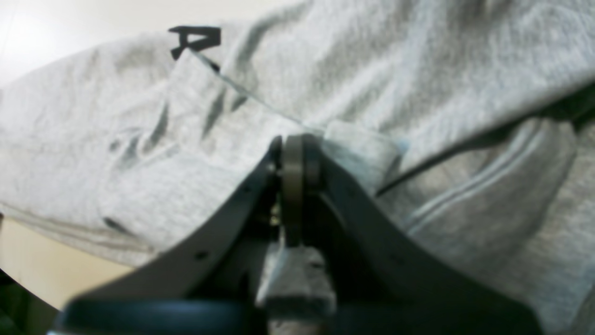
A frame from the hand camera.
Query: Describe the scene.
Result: A crumpled piece of grey fabric lies on a pale surface and fills most of the view. A dark gripper reaches in from the bottom of the image, with its tip against the fabric. A dark printed mark is visible on the cloth near the top left.
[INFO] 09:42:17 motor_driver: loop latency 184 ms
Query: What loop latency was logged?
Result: 184 ms
Query: What's the distance from my viewpoint to the point at (273, 100)?
Result: About 14.6cm
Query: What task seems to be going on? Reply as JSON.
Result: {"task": "handling a piece of grey fabric with a gripper"}
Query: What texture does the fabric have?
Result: It has a heathered, mottled grey texture with soft folds and wrinkles.
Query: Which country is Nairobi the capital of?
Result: Nairobi is the capital of Kenya.
